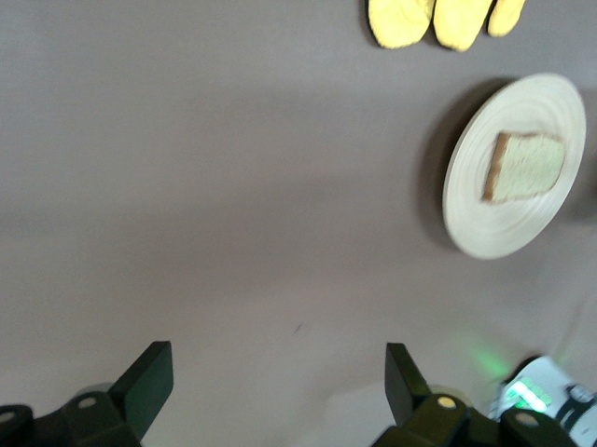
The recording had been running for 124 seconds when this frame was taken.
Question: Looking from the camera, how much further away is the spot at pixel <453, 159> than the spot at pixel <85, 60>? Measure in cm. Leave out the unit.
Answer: 17.8

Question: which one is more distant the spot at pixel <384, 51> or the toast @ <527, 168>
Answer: toast @ <527, 168>

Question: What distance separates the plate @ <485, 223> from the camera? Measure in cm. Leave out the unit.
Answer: 62.6

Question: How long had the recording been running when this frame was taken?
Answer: 124 seconds

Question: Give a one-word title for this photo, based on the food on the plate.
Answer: Bread

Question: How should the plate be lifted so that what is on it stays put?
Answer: Grip the rim, keep it level

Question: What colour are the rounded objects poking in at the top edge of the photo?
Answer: They are yellow.

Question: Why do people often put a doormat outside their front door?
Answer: It lets people wipe dirt off their shoes before they come in.

